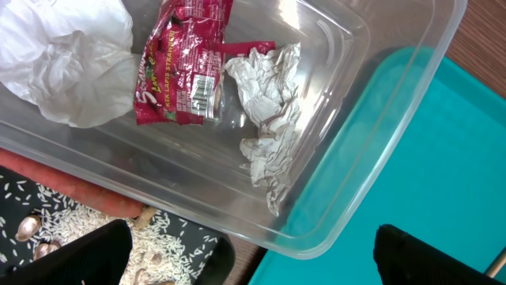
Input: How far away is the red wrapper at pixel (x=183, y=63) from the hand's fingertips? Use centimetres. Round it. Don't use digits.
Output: Fifteen centimetres
